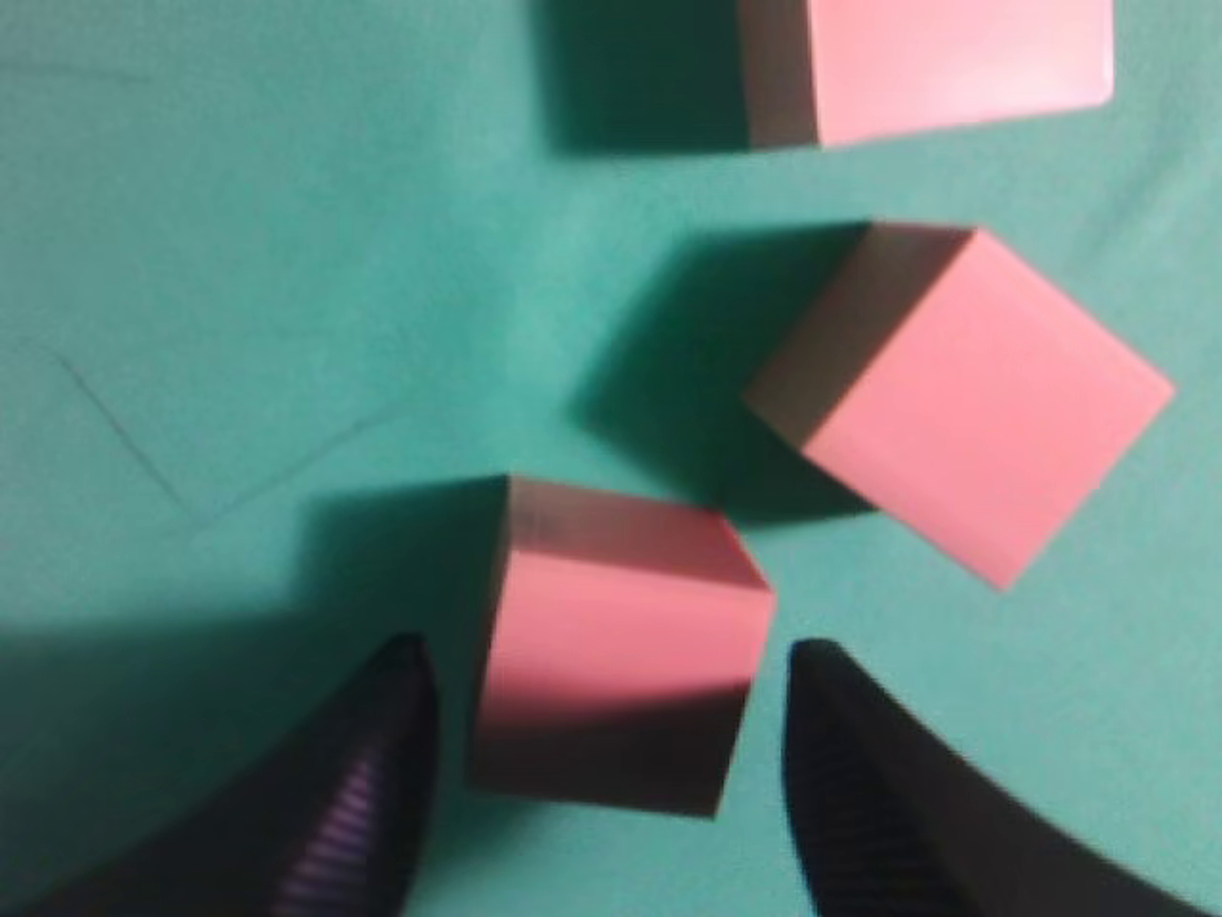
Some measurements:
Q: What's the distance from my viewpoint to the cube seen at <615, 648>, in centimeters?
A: 10.3 cm
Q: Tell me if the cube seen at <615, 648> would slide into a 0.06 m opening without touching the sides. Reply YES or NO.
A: YES
